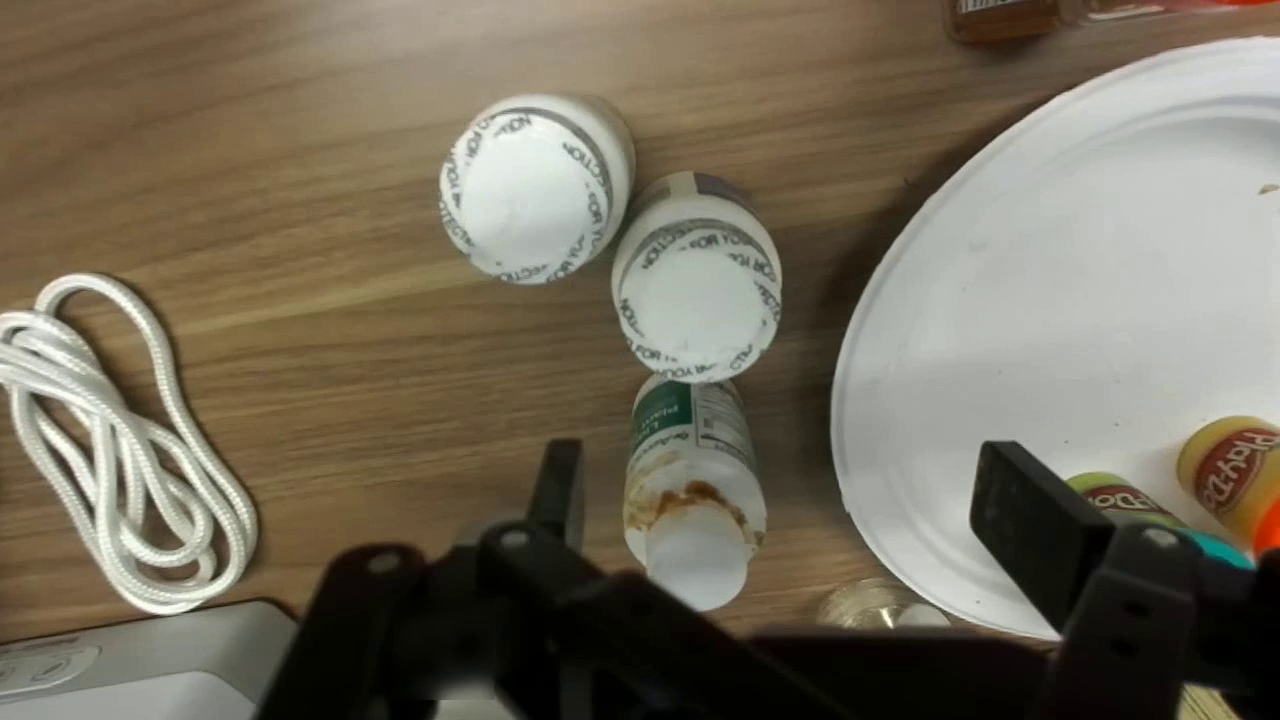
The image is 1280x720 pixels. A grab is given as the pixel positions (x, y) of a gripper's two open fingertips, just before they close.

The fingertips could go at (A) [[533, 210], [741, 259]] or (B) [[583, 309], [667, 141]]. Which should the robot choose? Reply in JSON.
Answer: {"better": "B", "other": "too_narrow"}

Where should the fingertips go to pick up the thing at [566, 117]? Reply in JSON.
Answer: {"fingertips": [[575, 307], [678, 136]]}

